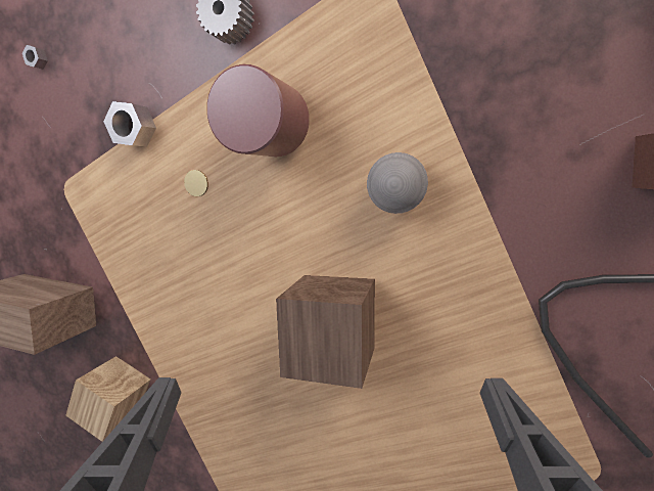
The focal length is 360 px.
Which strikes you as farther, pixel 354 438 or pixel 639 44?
pixel 354 438

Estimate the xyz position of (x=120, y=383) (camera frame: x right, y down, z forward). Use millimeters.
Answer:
(-196, 130, 342)

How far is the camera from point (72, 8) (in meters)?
0.303

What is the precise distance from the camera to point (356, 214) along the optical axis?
27.2cm

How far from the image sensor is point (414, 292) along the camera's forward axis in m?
0.271

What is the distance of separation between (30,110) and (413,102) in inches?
13.66

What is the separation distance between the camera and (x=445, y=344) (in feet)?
0.895

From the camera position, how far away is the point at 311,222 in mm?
282

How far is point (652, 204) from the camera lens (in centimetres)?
22.1

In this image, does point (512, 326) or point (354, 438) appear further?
point (354, 438)

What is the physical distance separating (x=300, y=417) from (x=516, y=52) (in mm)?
321

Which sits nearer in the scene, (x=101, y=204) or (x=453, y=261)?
(x=453, y=261)

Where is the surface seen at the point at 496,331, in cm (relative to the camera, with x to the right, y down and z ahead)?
(12.2, 6.2, 26.1)

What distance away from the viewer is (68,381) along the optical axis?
39.3cm

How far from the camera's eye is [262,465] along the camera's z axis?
343 mm

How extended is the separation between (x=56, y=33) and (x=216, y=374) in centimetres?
33.0

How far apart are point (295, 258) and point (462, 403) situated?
0.561ft
